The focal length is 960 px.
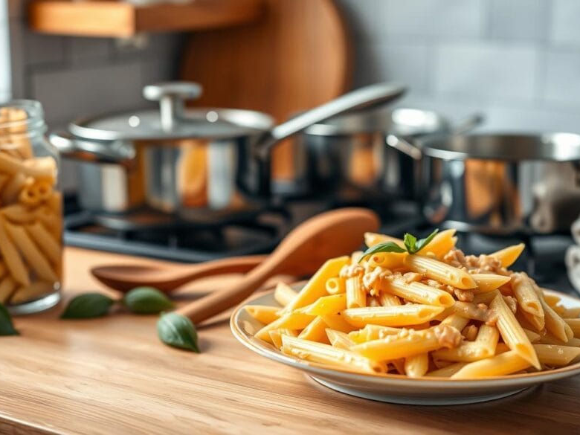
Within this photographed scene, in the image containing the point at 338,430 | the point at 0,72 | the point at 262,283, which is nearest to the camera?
the point at 338,430

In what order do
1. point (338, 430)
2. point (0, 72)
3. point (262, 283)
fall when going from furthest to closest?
point (0, 72) → point (262, 283) → point (338, 430)

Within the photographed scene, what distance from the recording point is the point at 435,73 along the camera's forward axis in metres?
2.03

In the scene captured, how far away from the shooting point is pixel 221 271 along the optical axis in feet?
4.00

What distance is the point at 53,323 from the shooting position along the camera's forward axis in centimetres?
109

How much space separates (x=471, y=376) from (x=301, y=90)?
1318 millimetres

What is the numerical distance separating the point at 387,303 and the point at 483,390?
0.13m

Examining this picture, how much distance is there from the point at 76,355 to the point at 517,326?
17.6 inches

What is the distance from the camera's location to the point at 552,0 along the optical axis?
73.5 inches

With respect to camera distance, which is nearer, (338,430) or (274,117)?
(338,430)

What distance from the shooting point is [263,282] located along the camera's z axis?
45.9 inches

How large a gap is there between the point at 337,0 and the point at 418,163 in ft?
2.20

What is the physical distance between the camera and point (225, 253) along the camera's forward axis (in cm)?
136

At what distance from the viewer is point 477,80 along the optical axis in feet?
6.54

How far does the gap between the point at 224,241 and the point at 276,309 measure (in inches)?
20.0

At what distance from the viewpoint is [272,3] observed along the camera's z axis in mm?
2039

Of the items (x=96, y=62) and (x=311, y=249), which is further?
(x=96, y=62)

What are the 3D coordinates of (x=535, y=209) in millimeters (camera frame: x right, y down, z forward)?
(328, -11, 1288)

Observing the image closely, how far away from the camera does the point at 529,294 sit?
0.88 m

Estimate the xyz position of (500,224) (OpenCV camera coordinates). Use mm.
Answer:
(285, 10, 1305)

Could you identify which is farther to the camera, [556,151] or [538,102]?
[538,102]

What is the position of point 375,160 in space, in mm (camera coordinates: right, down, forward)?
(138, -92, 1555)

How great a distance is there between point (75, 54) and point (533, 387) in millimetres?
1271
